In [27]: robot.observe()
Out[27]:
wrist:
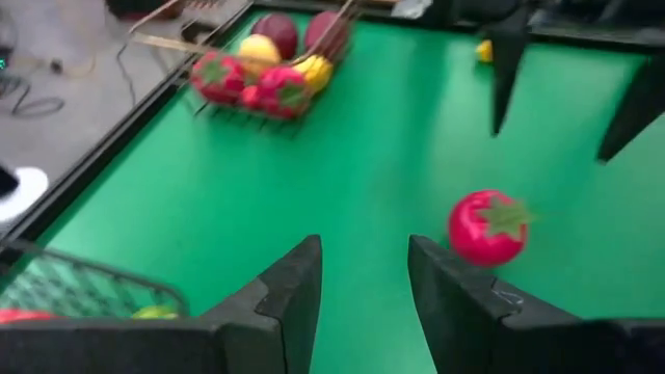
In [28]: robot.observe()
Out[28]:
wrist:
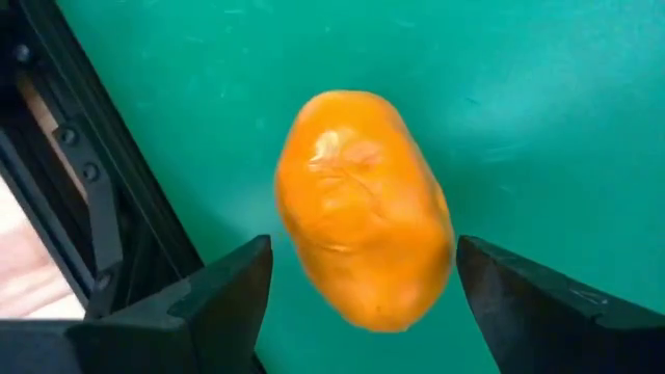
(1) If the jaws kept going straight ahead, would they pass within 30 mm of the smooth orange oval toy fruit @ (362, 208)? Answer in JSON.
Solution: {"value": true}
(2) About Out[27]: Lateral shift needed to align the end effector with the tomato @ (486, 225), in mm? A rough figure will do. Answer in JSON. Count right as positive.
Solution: {"right_mm": 117}
